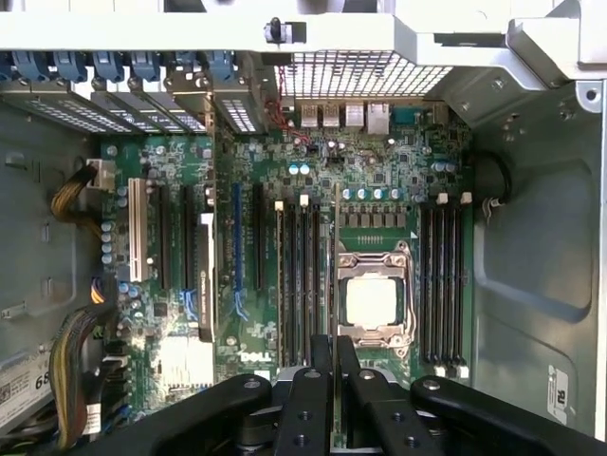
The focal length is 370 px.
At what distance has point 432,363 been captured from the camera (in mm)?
321

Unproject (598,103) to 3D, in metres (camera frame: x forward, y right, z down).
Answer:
(0.175, 0.141, -0.061)

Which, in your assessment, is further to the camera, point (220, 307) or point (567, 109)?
point (220, 307)

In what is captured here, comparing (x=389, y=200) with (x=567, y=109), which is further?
(x=389, y=200)

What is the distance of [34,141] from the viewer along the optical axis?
0.817 ft

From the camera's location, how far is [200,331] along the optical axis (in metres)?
0.26

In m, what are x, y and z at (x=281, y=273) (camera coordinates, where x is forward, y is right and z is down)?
(0.320, -0.018, 0.035)

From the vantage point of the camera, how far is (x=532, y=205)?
242 mm

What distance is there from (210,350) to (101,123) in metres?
0.20

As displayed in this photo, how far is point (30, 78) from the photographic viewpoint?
0.660 feet

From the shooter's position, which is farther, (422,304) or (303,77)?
(422,304)

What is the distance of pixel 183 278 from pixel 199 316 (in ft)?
0.23

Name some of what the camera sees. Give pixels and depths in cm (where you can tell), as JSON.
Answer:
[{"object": "stick", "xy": [334, 265]}, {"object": "socket", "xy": [372, 302], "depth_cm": 31.9}]

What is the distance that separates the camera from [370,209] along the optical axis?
0.32 meters

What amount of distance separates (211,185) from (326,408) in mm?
189

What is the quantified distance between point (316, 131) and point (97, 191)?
19.2 cm

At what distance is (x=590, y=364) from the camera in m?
0.18

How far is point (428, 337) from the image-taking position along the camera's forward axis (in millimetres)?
327
